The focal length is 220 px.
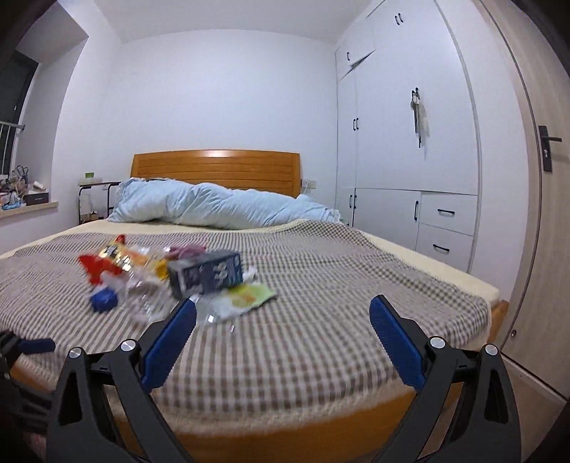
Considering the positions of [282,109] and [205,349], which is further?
[282,109]

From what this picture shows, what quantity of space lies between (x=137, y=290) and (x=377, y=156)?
5.743ft

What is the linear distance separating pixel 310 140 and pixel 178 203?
1.546 meters

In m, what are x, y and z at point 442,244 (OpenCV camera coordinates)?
(0.903, 0.023, 1.009)

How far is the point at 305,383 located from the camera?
0.214m

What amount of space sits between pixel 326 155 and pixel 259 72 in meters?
1.212

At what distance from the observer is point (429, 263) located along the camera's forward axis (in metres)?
0.594

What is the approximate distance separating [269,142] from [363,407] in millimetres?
2208

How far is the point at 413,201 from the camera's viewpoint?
122.7cm

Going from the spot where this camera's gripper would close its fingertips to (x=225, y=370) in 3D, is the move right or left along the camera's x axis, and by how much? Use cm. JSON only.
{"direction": "left", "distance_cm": 6.8}

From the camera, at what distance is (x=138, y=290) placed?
0.332 m

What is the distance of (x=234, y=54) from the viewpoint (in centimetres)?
179.0

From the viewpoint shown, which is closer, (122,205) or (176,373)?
(176,373)

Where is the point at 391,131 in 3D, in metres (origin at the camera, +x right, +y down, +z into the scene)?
(0.795, -0.795, 1.329)

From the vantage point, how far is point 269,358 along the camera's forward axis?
24.3 centimetres

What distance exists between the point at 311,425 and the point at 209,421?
0.121 meters

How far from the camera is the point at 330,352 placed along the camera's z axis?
0.846 feet

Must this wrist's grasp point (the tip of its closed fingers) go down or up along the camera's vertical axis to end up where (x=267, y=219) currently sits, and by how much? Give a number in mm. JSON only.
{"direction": "up", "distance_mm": 134}

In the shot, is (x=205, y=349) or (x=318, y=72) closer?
(x=205, y=349)

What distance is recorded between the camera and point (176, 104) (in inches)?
71.81

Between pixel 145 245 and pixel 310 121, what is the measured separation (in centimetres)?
203.8

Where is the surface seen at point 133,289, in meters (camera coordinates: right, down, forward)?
(-0.272, 0.090, 0.324)

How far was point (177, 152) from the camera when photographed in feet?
6.190

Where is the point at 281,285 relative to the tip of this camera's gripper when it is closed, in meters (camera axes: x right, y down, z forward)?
(-0.005, 0.059, 0.323)

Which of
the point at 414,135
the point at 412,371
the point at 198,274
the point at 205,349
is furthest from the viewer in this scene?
the point at 414,135

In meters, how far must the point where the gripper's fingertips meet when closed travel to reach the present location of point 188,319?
0.058

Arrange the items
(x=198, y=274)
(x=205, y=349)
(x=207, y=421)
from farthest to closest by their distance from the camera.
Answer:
(x=198, y=274)
(x=205, y=349)
(x=207, y=421)
